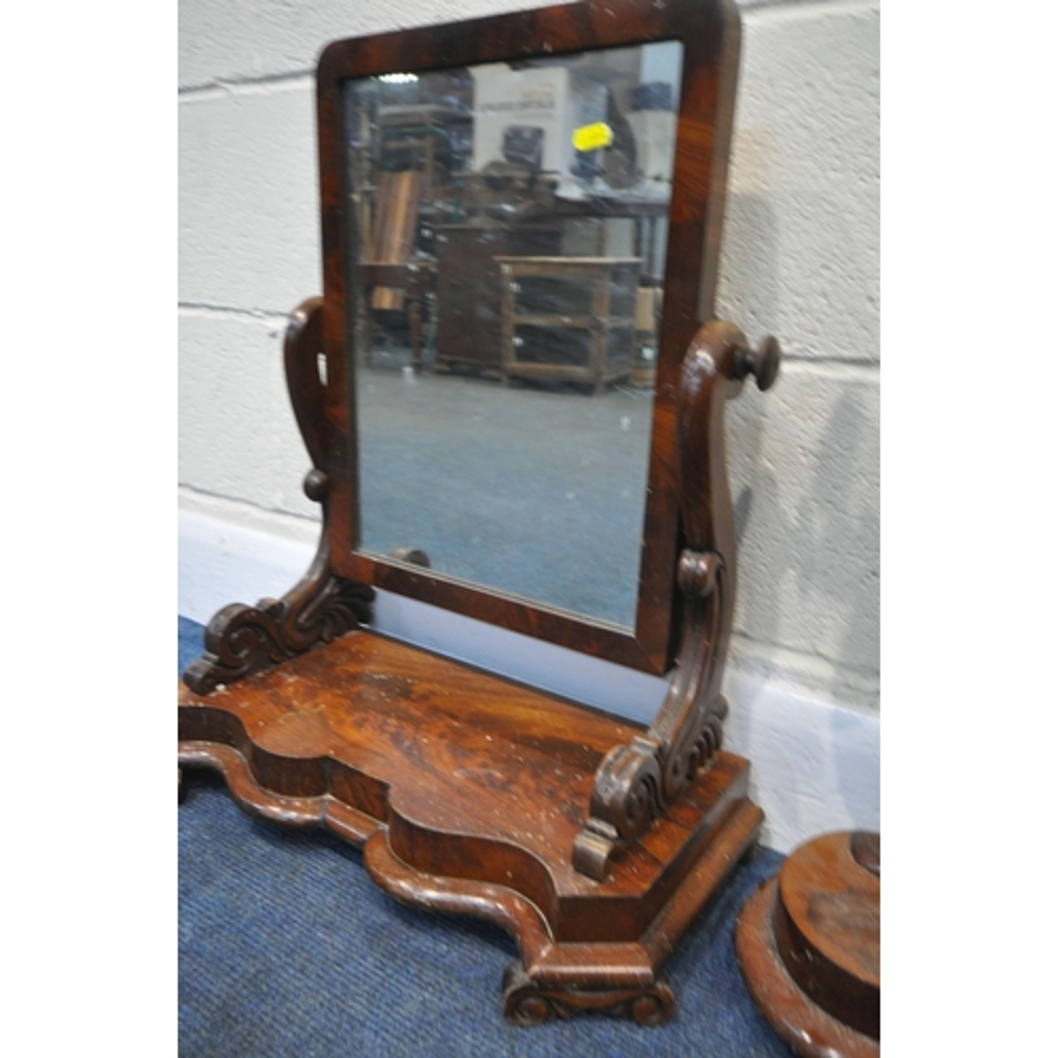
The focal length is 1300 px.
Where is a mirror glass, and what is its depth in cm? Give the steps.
Position in the image: (511, 318)
Opposite edges: (506, 593), (515, 64)
Size in the image = √((515 - 506)² + (593 - 64)²) = 529 px
True size ≈ 40.3 cm
Depth = focal length · true size / size in the image = 1300 · 40.3 / 529 = 99.0 cm
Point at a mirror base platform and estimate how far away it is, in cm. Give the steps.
Position in the image: (479, 811)
Opposite edges: (183, 688), (695, 917)
Size in the image = √((695 - 183)² + (917 - 688)²) = 561 px
True size ≈ 41.6 cm
Depth = focal length · true size / size in the image = 1300 · 41.6 / 561 = 96.4 cm
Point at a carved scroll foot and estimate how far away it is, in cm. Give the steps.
Position in the image: (278, 629)
Opposite edges: (185, 673), (373, 589)
Size in the image = √((373 - 185)² + (673 - 589)²) = 206 px
True size ≈ 17.6 cm
Depth = focal length · true size / size in the image = 1300 · 17.6 / 206 = 111.1 cm
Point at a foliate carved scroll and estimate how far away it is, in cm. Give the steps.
Position in the image: (705, 612)
Opposite edges: (599, 879), (739, 333)
Size in the image = √((739 - 599)² + (879 - 333)²) = 564 px
True size ≈ 39.1 cm
Depth = focal length · true size / size in the image = 1300 · 39.1 / 564 = 90.1 cm
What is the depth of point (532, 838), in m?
0.898
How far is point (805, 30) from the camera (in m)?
0.927
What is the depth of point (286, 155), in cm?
123.5
